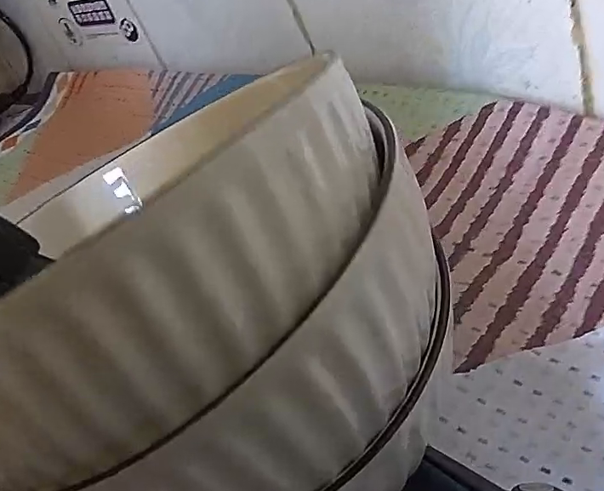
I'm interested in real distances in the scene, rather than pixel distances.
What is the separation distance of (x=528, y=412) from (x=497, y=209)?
0.278ft

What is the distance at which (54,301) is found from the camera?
0.063 meters

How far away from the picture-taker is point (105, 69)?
0.492m

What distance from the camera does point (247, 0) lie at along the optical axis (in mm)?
332

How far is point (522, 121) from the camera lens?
247 mm

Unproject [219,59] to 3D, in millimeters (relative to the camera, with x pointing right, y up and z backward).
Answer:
(-49, 118, -386)

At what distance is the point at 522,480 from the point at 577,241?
0.282 feet

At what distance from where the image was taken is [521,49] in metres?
0.245

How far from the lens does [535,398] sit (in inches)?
6.39

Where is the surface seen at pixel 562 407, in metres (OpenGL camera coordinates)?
(0.072, -0.041, -0.157)

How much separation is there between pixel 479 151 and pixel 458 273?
0.063m

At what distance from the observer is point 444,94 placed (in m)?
0.278

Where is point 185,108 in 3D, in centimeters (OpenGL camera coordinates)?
(-7.0, 8.6, -38.2)

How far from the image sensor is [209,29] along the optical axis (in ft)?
1.221

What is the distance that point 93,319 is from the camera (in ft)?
0.210

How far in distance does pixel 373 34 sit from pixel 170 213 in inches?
10.04
